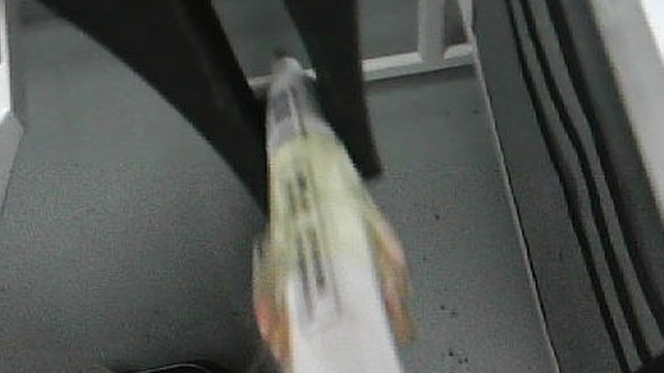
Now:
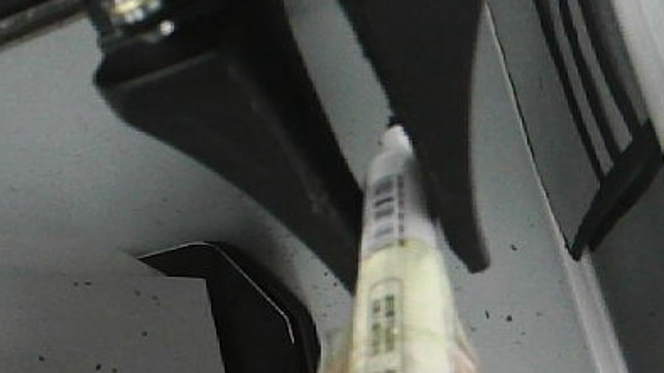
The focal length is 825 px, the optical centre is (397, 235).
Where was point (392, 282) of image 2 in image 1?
moved
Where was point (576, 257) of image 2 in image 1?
out of view
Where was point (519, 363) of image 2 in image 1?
out of view
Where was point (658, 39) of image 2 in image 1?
out of view
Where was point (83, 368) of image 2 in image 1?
out of view
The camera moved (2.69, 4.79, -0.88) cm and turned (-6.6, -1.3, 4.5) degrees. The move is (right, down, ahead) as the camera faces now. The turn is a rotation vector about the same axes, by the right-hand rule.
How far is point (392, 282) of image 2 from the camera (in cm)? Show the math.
In image 1: it moved, so can't triangulate
Depth: about 13.4 cm
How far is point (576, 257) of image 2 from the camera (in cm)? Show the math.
In image 1: out of view, so can't triangulate
Depth: about 65.9 cm
